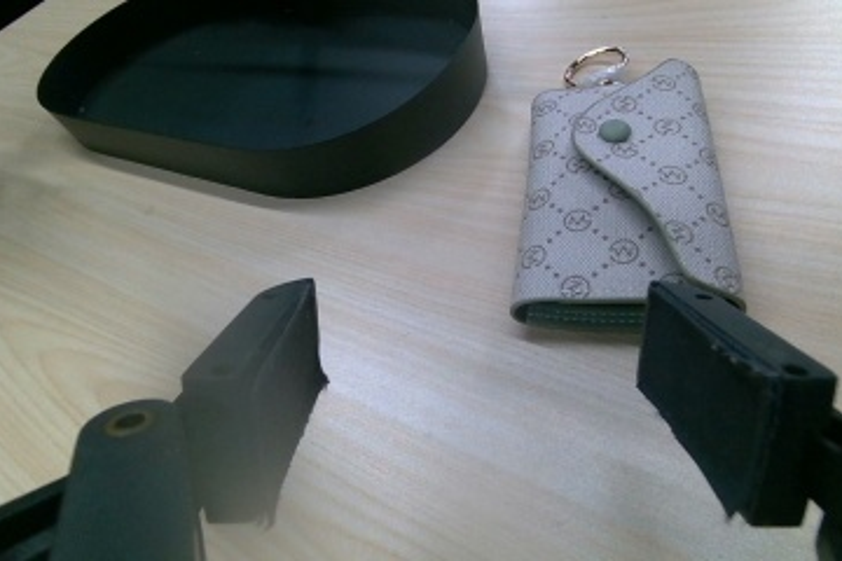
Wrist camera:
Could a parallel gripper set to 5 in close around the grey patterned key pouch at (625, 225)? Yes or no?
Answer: Yes.
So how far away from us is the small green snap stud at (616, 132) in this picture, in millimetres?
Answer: 171 mm.
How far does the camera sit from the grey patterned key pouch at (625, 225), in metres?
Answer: 0.157 m.
